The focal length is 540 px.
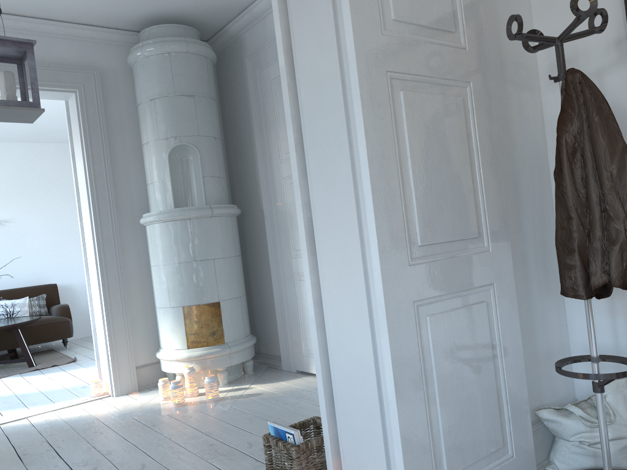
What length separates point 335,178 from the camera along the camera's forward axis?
175 centimetres

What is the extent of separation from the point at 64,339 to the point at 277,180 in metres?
4.26

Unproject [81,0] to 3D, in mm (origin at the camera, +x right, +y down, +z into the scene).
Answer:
(-1582, -1671, 3707)

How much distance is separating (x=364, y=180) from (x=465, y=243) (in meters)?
0.47

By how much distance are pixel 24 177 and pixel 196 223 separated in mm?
4737

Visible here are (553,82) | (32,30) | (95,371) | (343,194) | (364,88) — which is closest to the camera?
(364,88)

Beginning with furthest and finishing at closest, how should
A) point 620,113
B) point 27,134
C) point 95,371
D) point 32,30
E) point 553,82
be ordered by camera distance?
point 27,134 > point 95,371 > point 32,30 > point 553,82 > point 620,113

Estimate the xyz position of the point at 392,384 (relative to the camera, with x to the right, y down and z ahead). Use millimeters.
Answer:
(235, 413, 1611)

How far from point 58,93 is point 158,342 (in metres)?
2.05

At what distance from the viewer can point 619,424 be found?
6.67 ft

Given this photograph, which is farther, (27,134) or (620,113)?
(27,134)

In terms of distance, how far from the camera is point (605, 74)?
6.98 ft

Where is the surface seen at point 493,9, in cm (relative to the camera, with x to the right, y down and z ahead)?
(72, -95, 218)

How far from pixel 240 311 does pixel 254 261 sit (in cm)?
60

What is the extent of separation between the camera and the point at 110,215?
163 inches

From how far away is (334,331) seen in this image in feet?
6.00

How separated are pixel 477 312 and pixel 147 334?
10.3 ft

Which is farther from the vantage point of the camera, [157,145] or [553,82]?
[157,145]

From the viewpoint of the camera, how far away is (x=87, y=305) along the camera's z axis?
783cm

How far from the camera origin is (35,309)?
6990mm

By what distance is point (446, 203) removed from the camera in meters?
1.80

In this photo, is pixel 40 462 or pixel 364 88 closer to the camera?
pixel 364 88

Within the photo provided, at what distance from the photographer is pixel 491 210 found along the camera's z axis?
195 centimetres
